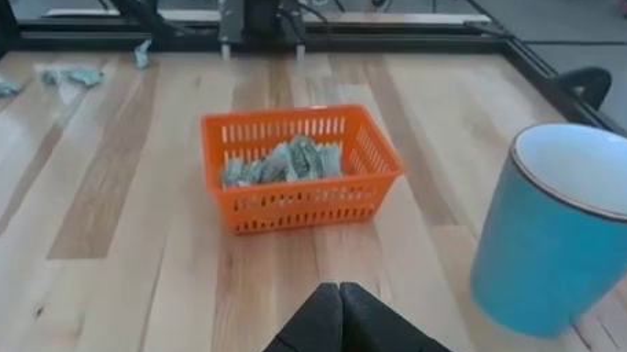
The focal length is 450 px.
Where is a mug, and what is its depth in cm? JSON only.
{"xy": [594, 206], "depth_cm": 22.6}
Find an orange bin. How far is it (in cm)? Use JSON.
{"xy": [268, 206], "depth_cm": 34.7}
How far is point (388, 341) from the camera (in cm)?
7.4
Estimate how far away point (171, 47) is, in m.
0.635
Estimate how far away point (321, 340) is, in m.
0.074
